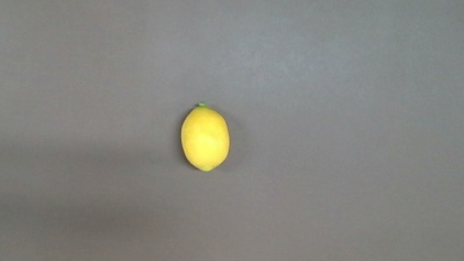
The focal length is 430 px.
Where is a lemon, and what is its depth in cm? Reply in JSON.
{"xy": [206, 130], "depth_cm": 56.4}
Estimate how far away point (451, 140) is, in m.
0.602
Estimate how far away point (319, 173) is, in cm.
61.9
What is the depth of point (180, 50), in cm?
59.5
